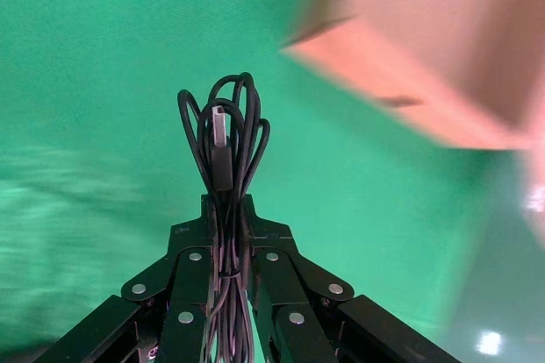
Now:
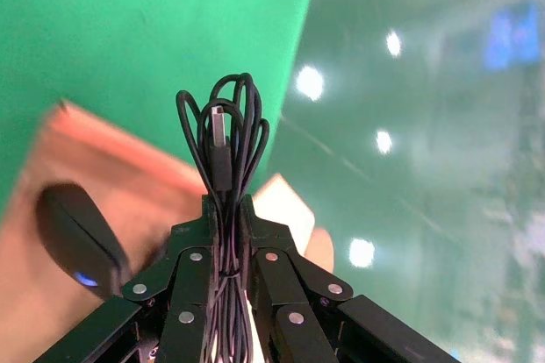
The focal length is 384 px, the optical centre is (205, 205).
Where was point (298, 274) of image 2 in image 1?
on the gripper
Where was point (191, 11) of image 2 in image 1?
out of view
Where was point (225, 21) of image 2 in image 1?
out of view
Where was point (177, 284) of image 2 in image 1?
on the gripper
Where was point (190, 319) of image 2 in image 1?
on the gripper
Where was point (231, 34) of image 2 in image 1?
out of view
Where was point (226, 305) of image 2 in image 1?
moved
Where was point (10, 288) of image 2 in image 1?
out of view
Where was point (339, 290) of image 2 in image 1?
on the gripper
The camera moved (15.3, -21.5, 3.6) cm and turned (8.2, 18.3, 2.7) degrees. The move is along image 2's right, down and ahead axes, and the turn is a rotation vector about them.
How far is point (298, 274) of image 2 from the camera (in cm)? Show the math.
Match in image 1: it moves with the camera, so can't triangulate
Depth ≈ 10.7 cm
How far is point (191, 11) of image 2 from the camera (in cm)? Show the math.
Match in image 1: out of view, so can't triangulate
Depth ≈ 38.1 cm
